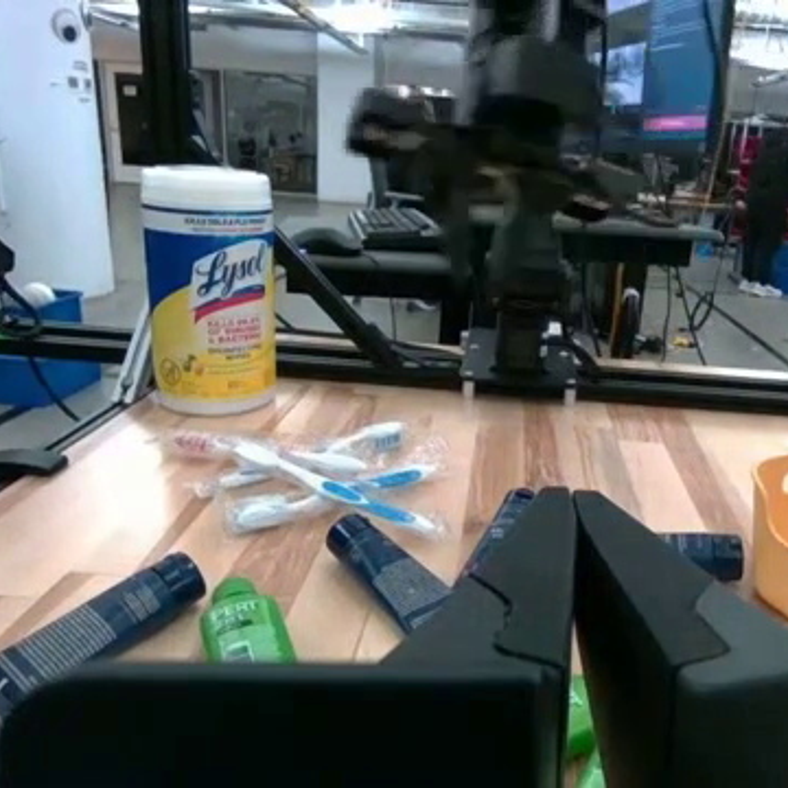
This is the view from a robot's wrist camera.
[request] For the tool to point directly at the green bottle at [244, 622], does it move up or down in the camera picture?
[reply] In this camera frame, the fingers aim at the green bottle at [244, 622] once they move down.
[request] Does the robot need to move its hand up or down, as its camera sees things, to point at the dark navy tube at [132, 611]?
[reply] To be aimed dead at the dark navy tube at [132, 611], I should move in my camera view down.
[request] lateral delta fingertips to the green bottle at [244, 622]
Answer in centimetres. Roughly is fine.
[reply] The lateral shift required before the jaws line up with the green bottle at [244, 622] is 14 centimeters to the left.
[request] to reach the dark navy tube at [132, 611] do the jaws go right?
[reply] no
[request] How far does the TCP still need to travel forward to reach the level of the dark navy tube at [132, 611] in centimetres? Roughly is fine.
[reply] Along the gripper's pointing direction, the dark navy tube at [132, 611] lies ahead of the fingertips by 20 centimeters.
